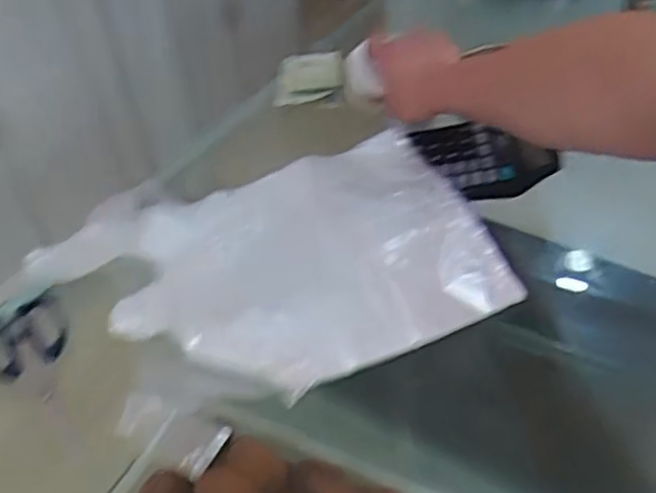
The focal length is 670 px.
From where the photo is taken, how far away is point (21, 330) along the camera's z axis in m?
0.58

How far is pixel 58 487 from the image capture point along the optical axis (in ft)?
4.55

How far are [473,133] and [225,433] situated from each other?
40.3cm

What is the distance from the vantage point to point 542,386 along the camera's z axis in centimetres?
92.1

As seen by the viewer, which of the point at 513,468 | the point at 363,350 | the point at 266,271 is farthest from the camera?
the point at 513,468

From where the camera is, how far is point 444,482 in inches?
30.00

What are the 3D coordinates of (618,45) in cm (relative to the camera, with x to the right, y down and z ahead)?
(19.7, -13.6, 45.6)

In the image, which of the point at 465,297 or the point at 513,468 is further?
the point at 513,468

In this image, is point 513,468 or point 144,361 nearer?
point 144,361

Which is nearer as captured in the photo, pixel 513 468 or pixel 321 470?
pixel 321 470

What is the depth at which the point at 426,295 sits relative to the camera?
0.57 m

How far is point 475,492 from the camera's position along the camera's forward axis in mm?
754

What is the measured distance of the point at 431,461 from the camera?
78.5 centimetres

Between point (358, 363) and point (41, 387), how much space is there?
10.18 inches

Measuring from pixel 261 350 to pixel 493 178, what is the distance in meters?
0.29

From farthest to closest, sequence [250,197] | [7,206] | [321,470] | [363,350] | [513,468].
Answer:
[7,206], [513,468], [321,470], [250,197], [363,350]

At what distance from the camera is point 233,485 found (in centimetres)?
70.3

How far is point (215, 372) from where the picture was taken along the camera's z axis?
1.723 ft

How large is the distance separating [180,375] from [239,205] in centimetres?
19.5

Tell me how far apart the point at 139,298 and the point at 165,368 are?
0.07 meters

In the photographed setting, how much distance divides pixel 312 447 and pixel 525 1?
749mm

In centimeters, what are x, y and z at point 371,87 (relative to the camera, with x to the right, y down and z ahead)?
(5.0, -18.5, 78.3)

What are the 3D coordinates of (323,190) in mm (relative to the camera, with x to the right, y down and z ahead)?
(-4, -54, 653)
